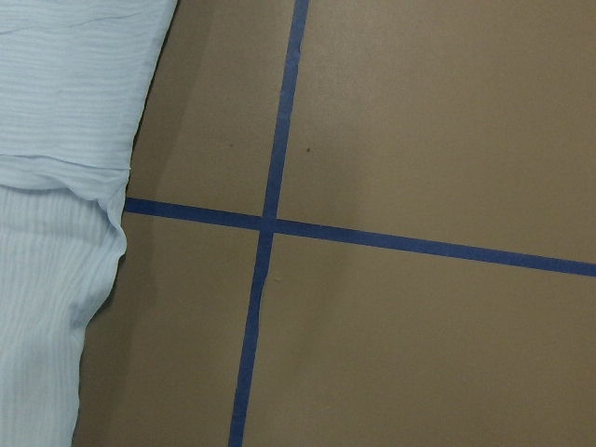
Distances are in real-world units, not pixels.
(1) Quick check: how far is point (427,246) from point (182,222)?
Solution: Between point (427,246) and point (182,222), the distance is 6.9 inches.
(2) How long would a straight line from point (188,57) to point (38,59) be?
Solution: A straight line from point (188,57) to point (38,59) would be 3.9 inches long.
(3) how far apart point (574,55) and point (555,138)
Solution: Measured point to point, point (574,55) and point (555,138) are 2.7 inches apart.
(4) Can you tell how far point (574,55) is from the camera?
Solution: The camera is separated from point (574,55) by 13.2 inches.
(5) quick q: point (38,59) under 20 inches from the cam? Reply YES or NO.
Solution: YES
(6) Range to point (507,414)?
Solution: Measured from the camera, point (507,414) is 12.4 inches away.
